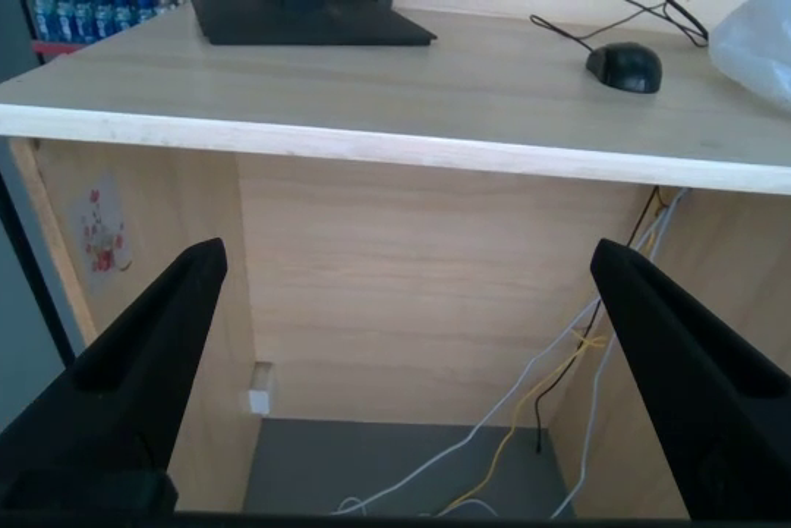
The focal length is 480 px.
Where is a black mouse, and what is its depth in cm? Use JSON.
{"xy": [623, 63], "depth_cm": 41.0}
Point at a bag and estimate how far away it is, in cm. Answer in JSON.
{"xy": [780, 37], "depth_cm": 37.7}
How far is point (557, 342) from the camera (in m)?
1.03
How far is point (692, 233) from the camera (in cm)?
76.3
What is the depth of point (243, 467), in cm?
102.3
